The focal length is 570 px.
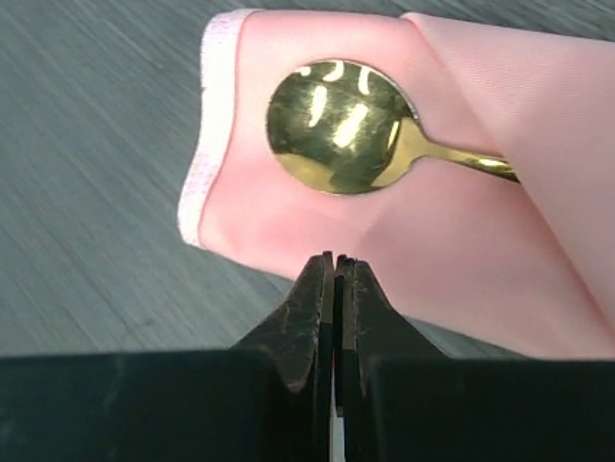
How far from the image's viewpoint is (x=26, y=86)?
294 millimetres

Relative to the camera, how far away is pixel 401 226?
0.163 m

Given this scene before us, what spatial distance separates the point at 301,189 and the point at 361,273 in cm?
5.6

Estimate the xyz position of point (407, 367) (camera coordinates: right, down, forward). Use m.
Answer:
(0.006, 0.008, 0.034)

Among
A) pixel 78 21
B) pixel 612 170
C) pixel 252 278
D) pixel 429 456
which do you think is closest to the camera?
pixel 429 456

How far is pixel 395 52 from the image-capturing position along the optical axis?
15.4 centimetres

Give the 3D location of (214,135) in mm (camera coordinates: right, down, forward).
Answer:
(-31, -32, 192)

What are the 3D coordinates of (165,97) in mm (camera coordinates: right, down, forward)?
(-57, -54, 233)

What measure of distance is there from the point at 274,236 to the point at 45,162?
0.530 ft

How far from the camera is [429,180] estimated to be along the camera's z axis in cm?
15.8

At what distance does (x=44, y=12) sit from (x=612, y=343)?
0.284m

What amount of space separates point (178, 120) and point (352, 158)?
100 millimetres

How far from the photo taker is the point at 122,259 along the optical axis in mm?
259

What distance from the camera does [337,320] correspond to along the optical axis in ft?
0.335

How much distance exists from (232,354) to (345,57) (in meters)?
0.138

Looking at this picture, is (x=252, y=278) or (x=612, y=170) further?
(x=252, y=278)

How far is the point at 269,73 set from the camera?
174 mm

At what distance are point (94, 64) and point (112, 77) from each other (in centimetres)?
1.4

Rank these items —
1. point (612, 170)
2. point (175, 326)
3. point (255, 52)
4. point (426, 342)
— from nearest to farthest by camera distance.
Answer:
point (426, 342) < point (612, 170) < point (255, 52) < point (175, 326)

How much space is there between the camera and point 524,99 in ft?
0.432

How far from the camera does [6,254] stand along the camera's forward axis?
319mm

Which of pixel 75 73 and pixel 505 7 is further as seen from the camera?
pixel 75 73

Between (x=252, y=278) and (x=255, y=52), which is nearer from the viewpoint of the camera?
(x=255, y=52)
